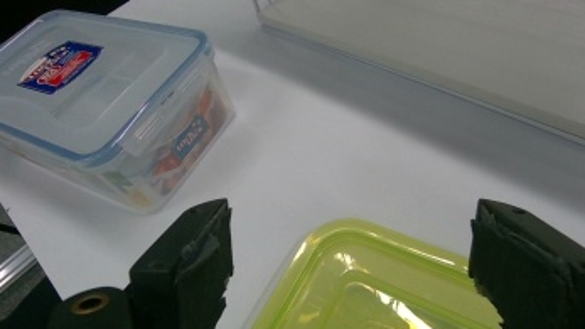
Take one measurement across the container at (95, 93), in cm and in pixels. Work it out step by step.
Real span: about 18.0 cm
Edge pixels: (5, 44), (210, 143)
Span in pixels = sqrt((210 - 5)^2 + (143 - 44)^2) = 228 px
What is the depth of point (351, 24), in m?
0.32
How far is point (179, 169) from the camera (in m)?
0.26
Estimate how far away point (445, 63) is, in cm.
27.0
